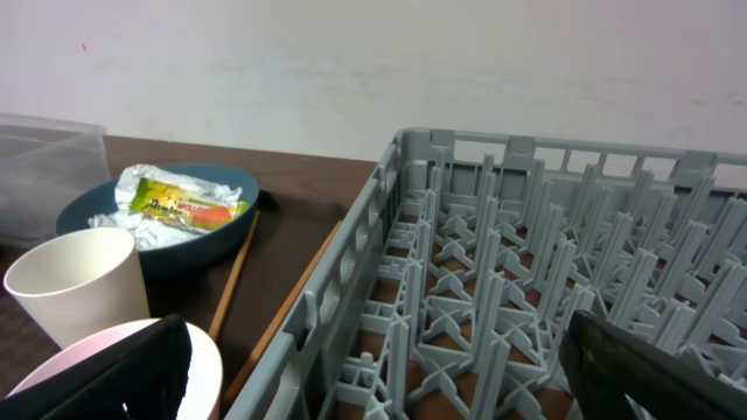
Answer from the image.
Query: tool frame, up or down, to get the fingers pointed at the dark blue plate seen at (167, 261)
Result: Down.
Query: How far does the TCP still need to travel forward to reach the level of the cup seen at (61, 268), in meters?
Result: 0.159 meters.
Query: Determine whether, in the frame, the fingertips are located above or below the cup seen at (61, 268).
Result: Below.
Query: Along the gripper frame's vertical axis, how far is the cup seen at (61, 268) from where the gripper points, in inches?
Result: Down 3.3 inches.
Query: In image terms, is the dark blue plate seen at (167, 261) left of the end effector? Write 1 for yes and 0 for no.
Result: 1
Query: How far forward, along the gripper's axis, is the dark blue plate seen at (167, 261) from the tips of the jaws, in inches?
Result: 8.7 inches.
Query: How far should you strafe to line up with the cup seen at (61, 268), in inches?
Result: Left 9.0 inches.
